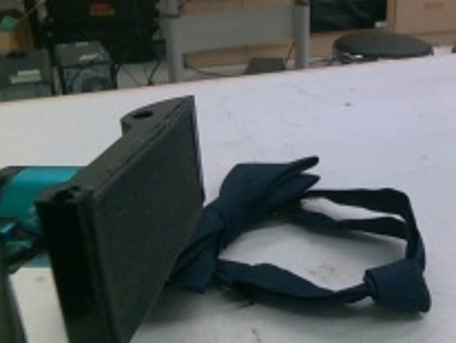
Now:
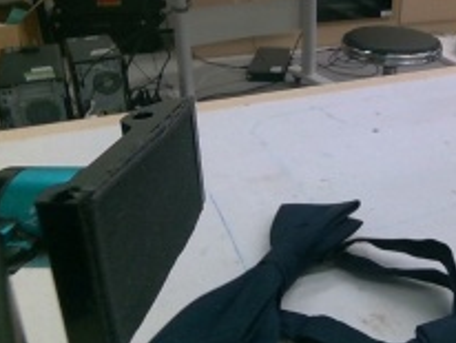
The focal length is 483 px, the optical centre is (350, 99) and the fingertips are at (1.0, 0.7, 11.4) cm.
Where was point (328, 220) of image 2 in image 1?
[281, 173]
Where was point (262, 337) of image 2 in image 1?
[192, 275]
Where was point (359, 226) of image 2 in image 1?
[315, 182]
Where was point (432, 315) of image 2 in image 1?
[384, 261]
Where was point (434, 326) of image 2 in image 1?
[384, 270]
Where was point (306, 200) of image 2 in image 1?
[264, 161]
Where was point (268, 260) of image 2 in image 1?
[211, 207]
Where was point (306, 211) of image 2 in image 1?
[261, 169]
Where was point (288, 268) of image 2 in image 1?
[232, 217]
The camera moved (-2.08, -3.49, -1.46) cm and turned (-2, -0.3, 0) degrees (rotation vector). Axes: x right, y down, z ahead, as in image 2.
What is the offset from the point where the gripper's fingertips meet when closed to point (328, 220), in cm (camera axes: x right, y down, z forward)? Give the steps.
Same point in image 1: (281, 173)
Lens distortion: small
Corrected for the turn = (281, 173) rotated by (2, 0.3, 0) degrees = (284, 156)
Shift in y = 156 − 220 = -64 px
Pixels from centre = 156 − 99 = 57 px
Depth = (focal length × move down − pixels from centre × move ahead) ÷ shift = (483 × (-3.49) − 57 × (-1.46)) ÷ (-64) = (-1685.67 − (-83.22)) ÷ (-64) = -1602.45 ÷ (-64) = 25.0 cm
Right of the camera = (x − centre x) × depth ÷ focal length = (328 − 350) × 25.0 ÷ 483 = -1.1 cm
Down from the camera = (y − centre y) × depth ÷ focal length = (220 − 99) × 25.0 ÷ 483 = 6.3 cm
From the fingertips = (right, down, depth) − fingertips = (-1.1, 6.3, 25.0) − (1.0, 0.7, 11.4) = (-2.1, 5.6, 13.6) cm
Between the fingers? no
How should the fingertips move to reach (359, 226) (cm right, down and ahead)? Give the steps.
Same point in image 1: (315, 182)
Lens distortion: small
Corrected for the turn = (315, 182) rotated by (2, 0.3, 0) degrees = (318, 165)
Shift in y = 165 − 226 = -61 px
Pixels from centre = 165 − 99 = 66 px
Depth = (focal length × move down − pixels from centre × move ahead) ÷ shift = (483 × (-3.49) − 66 × (-1.46)) ÷ (-61) = (-1685.67 − (-96.36)) ÷ (-61) = -1589.31 ÷ (-61) = 26.1 cm
Right of the camera = (x − centre x) × depth ÷ focal length = (359 − 350) × 26.1 ÷ 483 = 0.5 cm
Down from the camera = (y − centre y) × depth ÷ focal length = (226 − 99) × 26.1 ÷ 483 = 6.9 cm
From the fingertips = (right, down, depth) − fingertips = (0.5, 6.9, 26.1) − (1.0, 0.7, 11.4) = (-0.5, 6.2, 14.7) cm
Between the fingers? no
